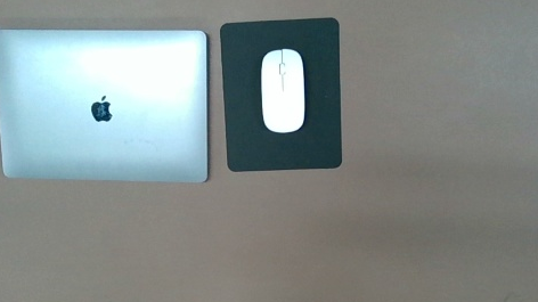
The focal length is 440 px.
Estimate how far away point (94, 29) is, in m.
0.62
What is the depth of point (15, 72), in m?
0.62
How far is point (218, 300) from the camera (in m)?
0.67
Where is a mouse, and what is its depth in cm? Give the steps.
Pixel: (283, 70)
Edge pixels: (283, 49), (283, 132)
Span in the image = 132 − 49 = 83 px
Real span ≈ 11.4 cm
Distance = focal length × real span / span in the image = 440 × 11.4 / 83 = 60.4 cm
